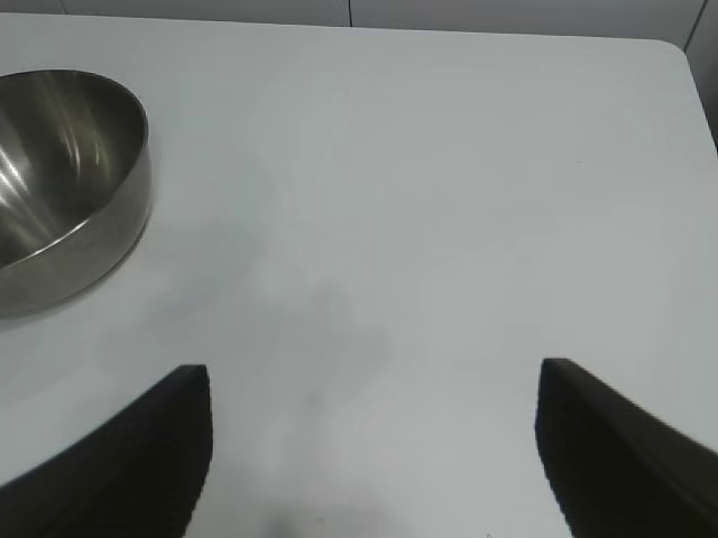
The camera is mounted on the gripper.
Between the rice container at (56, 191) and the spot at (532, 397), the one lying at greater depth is the rice container at (56, 191).
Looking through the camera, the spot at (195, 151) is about 19.2 inches away.
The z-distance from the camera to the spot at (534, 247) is 16.4 inches.
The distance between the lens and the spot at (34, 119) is 17.2 inches.
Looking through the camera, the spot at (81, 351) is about 14.1 inches away.
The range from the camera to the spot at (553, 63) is 22.9 inches.
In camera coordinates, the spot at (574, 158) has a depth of 19.0 inches.
